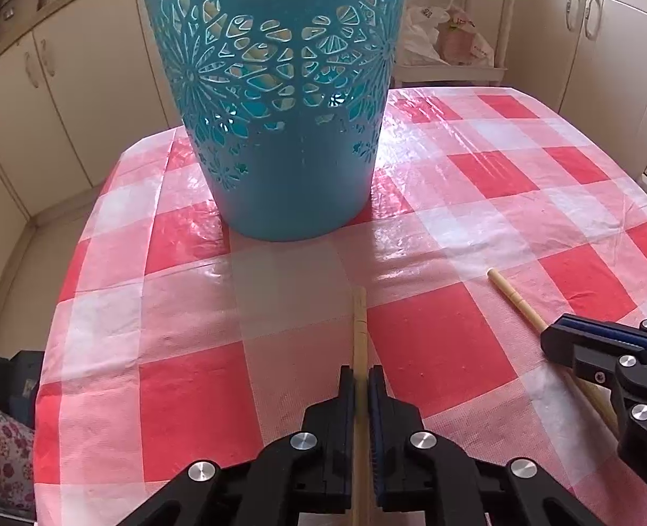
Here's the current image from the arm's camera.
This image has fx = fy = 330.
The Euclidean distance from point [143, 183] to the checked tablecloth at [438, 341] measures 0.25 m.
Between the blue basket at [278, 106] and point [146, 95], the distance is 0.99 m.
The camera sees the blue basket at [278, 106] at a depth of 0.12 m.
